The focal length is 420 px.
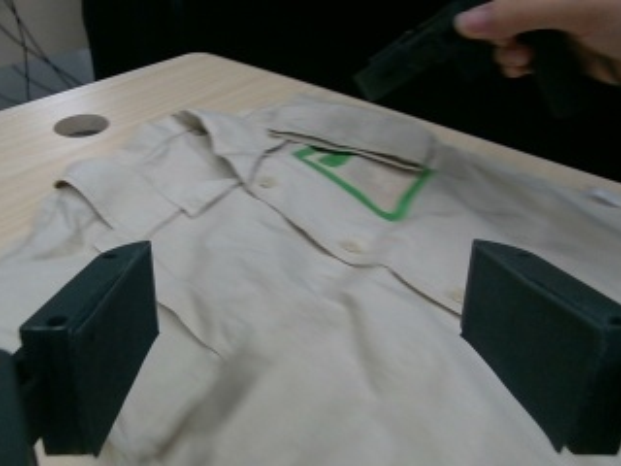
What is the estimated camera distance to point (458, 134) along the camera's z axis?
0.46m

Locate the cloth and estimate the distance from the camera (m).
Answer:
[301, 241], 0.292 m

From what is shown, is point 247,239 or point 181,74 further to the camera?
point 181,74

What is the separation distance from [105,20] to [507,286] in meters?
1.49

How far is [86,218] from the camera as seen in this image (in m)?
0.28

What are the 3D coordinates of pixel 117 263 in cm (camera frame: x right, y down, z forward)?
(-3.9, 0.6, 8.2)

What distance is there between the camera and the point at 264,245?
0.929 feet

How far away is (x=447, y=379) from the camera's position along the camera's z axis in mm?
222

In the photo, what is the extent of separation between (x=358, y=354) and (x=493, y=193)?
21.7cm

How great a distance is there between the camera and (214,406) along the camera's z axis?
193 mm

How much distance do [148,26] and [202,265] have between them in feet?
4.20

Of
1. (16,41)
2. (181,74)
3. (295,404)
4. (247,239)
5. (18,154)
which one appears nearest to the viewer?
(295,404)

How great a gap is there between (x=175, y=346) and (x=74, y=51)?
169.8cm

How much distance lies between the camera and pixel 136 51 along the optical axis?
1315 mm

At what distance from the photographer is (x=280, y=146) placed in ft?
1.28

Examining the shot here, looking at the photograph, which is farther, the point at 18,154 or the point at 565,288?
the point at 18,154

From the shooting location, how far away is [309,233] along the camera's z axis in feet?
0.98

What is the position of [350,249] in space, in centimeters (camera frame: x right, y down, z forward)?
(2.6, 1.1, 29.1)
